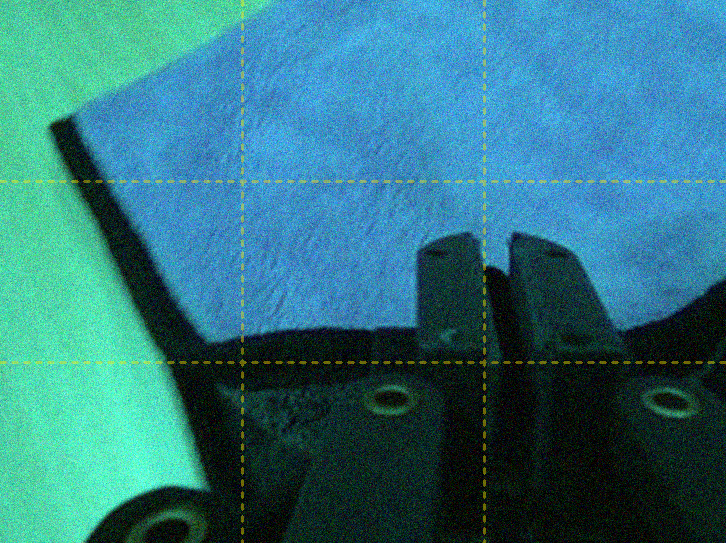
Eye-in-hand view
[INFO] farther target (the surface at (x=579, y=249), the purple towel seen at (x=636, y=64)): purple towel seen at (x=636, y=64)
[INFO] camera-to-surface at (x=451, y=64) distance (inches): 7.8
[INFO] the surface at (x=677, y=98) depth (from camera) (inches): 7.0
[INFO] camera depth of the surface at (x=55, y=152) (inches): 8.8
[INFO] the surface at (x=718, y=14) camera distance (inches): 7.6
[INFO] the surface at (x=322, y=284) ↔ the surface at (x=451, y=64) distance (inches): 3.8
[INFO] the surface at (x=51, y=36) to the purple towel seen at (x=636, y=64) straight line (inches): 8.1
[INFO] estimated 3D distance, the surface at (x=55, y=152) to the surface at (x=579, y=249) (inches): 6.5
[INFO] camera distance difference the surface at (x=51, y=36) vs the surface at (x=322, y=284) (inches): 4.9
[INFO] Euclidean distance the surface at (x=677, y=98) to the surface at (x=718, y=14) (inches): 1.5
